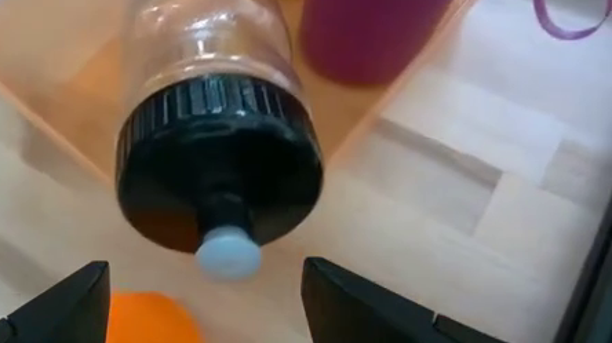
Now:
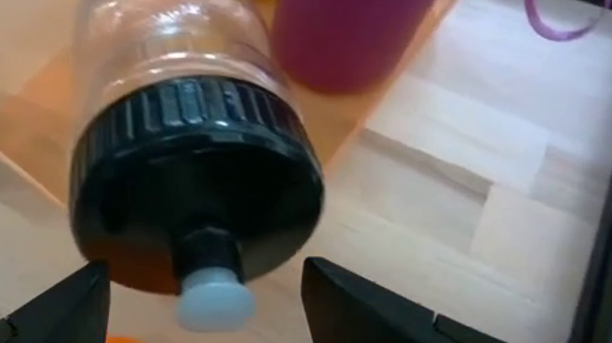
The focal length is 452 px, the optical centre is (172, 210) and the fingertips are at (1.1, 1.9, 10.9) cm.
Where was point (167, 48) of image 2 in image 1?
[199, 50]
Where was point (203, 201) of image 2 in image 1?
[223, 175]
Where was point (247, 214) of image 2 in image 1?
[258, 187]
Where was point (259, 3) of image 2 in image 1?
[287, 1]
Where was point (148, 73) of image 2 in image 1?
[182, 70]
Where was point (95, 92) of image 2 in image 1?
[139, 85]
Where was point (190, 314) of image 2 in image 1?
[209, 264]
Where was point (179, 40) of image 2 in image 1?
[210, 43]
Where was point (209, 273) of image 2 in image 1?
[226, 230]
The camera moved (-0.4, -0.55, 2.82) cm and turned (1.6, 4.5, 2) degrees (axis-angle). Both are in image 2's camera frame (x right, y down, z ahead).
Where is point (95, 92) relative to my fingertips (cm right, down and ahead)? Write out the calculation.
Match in image 1: (139, 85)
Lens distortion: small
Corrected for the turn = (139, 85) rotated by (-1.6, -4.5, -2) degrees = (99, 99)
Parallax in y = 99 − 92 = 7 px, too small to triangulate
Depth ≈ 11.5 cm
Right of the camera = (x − centre x) × depth ÷ focal length = (95 − 172) × 11.5 ÷ 452 = -2.0 cm
Down from the camera = (y − centre y) × depth ÷ focal length = (92 − 210) × 11.5 ÷ 452 = -3.0 cm
From the fingertips = (right, down, depth) − fingertips = (-2.0, -3.0, 11.5) − (1.1, 1.9, 10.9) = (-3.1, -4.9, 0.6) cm
Would the fingertips close on that exact spot? no
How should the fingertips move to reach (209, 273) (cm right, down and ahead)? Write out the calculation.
Match in image 1: (226, 230)
Lens distortion: small
Corrected for the turn = (226, 230) rotated by (-1.6, -4.5, -2) degrees = (191, 241)
Parallax in y = 241 − 273 = -32 px
Pixels from centre = 241 − 210 = 31 px
Depth = (focal length × move down − pixels from centre × move ahead) ÷ parallax = (452 × (-0.55) − 31 × 2.82) ÷ (-32) = (-248.6 − 87.42) ÷ (-32) = -336.02 ÷ (-32) = 10.5 cm
Right of the camera = (x − centre x) × depth ÷ focal length = (209 − 172) × 10.5 ÷ 452 = 0.9 cm
Down from the camera = (y − centre y) × depth ÷ focal length = (273 − 210) × 10.5 ÷ 452 = 1.5 cm
From the fingertips = (right, down, depth) − fingertips = (0.9, 1.5, 10.5) − (1.1, 1.9, 10.9) = (-0.2, -0.4, -0.4) cm
Would the fingertips close on that exact spot? yes
